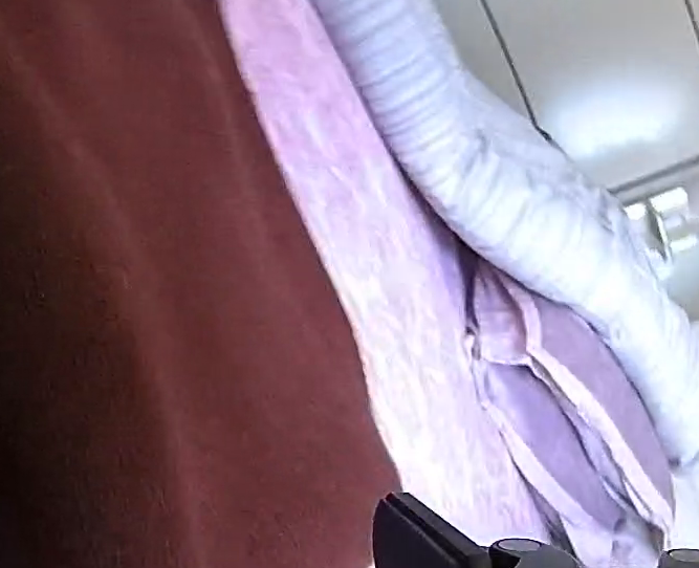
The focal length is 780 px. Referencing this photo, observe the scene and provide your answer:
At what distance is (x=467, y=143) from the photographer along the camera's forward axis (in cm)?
91.4

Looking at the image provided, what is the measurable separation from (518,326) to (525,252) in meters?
0.091

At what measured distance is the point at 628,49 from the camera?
2110 mm

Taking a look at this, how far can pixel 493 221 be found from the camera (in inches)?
36.23

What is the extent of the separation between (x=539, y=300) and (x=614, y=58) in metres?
1.433

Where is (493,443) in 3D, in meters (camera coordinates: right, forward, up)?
(0.164, 0.858, -0.175)

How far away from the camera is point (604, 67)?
2136mm

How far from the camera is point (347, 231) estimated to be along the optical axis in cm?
58.0

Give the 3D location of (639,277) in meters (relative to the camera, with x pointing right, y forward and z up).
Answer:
(0.393, 1.009, 0.012)

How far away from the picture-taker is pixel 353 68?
2.772ft

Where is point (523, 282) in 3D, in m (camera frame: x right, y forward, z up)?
(0.221, 0.977, 0.003)

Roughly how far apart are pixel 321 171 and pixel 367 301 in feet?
0.335

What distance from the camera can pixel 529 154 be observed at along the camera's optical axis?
116.0cm

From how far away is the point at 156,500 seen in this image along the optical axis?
0.374ft

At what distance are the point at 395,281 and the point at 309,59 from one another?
210 mm

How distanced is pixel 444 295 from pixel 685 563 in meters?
0.807

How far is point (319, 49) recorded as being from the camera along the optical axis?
29.10 inches

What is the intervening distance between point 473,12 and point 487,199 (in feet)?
4.490
